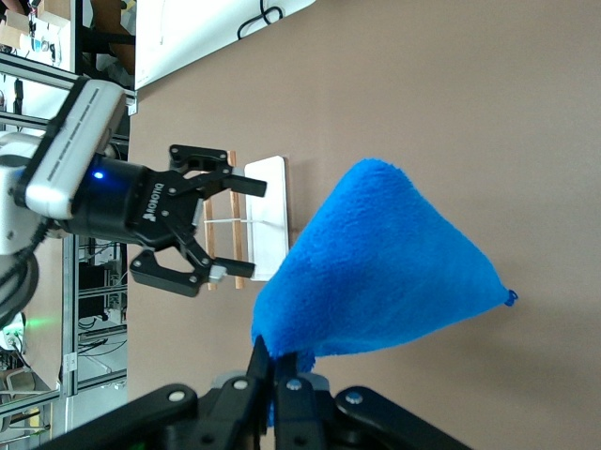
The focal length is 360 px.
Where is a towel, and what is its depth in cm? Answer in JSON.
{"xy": [378, 272], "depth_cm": 13.0}
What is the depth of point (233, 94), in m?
0.788
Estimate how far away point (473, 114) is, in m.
0.471
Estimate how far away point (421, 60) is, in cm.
51.7
